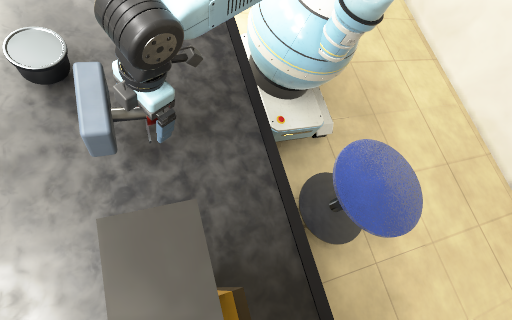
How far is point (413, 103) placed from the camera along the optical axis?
7.354 feet

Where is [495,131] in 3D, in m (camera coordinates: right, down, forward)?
(1.814, -0.216, 2.239)

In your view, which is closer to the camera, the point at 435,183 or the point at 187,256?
the point at 187,256

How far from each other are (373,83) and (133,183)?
6.683ft

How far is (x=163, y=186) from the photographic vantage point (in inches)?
24.59

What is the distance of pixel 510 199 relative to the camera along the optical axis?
2156mm

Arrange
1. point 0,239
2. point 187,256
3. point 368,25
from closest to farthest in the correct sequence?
point 187,256, point 0,239, point 368,25

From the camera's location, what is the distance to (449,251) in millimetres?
1811

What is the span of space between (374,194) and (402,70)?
1.58 m

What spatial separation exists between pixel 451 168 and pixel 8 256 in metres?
2.41

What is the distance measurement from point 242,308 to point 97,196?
20.85 inches

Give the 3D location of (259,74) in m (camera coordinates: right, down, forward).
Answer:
(0.018, -0.441, 1.525)

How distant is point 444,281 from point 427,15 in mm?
2189

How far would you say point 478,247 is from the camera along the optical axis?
1.89m

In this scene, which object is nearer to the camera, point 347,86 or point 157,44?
point 157,44

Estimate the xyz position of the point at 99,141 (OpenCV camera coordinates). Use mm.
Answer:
(-250, -30, 472)

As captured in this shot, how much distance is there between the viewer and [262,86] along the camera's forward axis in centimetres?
156.5

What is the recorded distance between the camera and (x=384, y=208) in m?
1.21

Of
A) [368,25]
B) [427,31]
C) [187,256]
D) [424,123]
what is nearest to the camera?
[187,256]

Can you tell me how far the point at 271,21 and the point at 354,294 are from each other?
1374mm

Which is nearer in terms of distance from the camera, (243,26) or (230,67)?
(230,67)

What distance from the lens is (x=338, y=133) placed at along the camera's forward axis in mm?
1905

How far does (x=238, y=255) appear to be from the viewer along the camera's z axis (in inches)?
24.27
